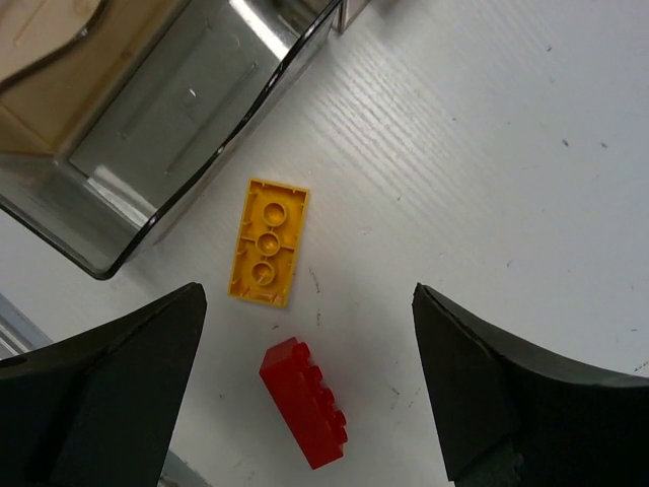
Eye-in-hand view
What's the depth to the point at [491, 164]? Answer in a sentence.
Answer:
The distance from the camera to the point at [491, 164] is 8.8 in.
How far does the point at [305, 172] lie from the point of view of this shot? Answer in a sentence.
Answer:
The photo places the point at [305, 172] at a depth of 8.9 in.
Based on this photo, what's the distance between the point at [200, 263] and the point at [26, 140]? Answer in a sentence.
Answer:
The point at [26, 140] lies at a distance from the point at [200, 263] of about 4.6 in.
